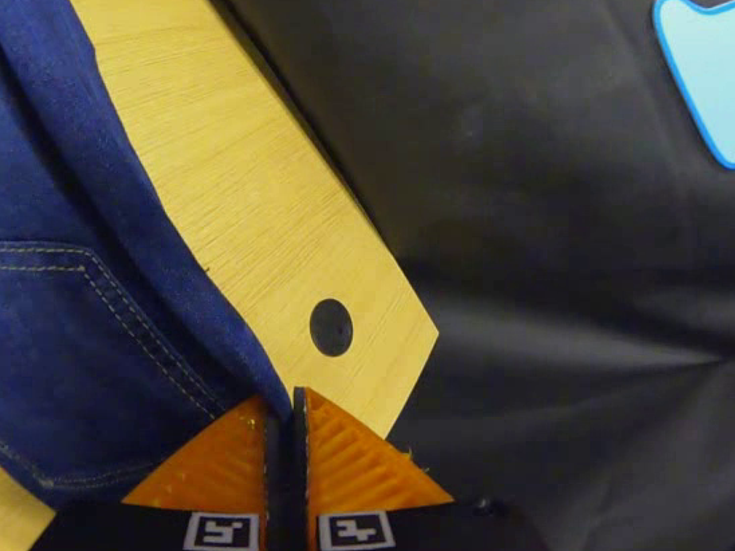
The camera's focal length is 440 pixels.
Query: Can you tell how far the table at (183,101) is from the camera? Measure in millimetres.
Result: 293
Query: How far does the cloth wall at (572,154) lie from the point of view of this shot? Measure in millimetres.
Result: 305
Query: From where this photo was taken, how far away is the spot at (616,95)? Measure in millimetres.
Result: 254
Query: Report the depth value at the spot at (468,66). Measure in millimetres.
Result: 279
